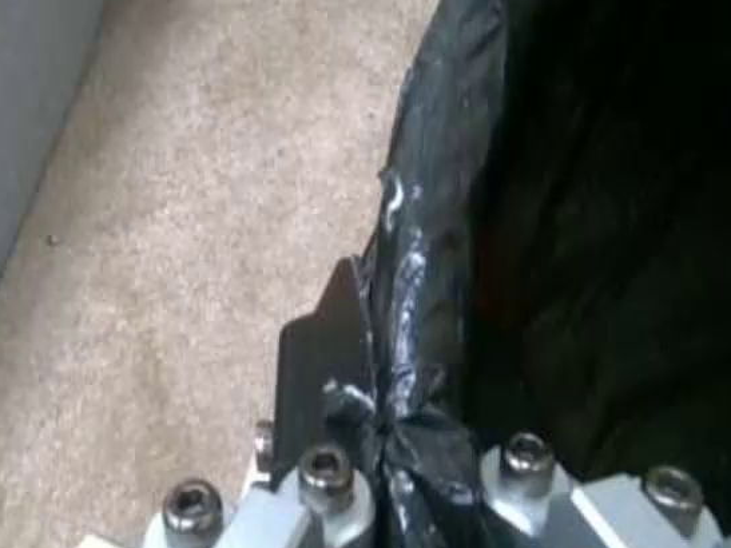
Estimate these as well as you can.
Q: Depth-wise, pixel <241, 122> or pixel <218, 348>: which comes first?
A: pixel <218, 348>
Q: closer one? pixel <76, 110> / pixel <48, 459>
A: pixel <48, 459>
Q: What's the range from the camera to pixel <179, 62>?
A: about 652 millimeters
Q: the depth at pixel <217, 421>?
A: about 433 millimeters
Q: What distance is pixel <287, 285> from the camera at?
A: about 490 millimeters
